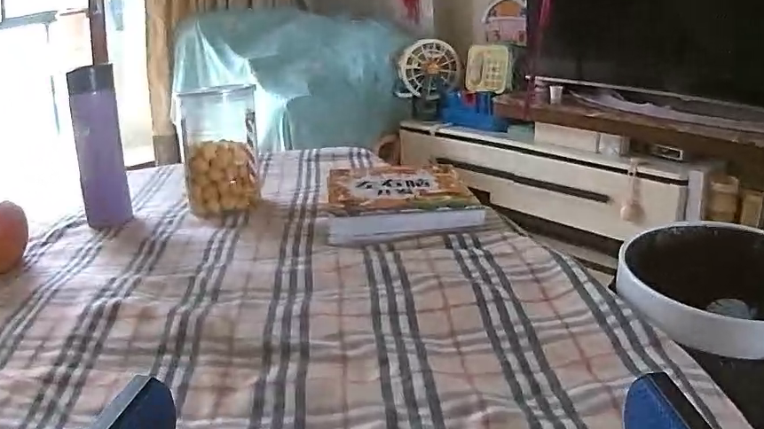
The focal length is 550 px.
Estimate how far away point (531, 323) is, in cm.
37.3
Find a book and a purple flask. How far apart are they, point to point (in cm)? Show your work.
Book: at (374, 205), depth ≈ 56.4 cm
Purple flask: at (89, 85), depth ≈ 55.4 cm
Offset in the image plane ≈ 36.4 cm
Depth offset = 56.4 − 55.4 = 1.0 cm
Distance = √(offset in the image plane² + depth offset²) = √(36.4² + 1.0²) = 36.4 cm
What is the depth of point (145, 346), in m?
0.354
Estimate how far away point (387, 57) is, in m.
2.131
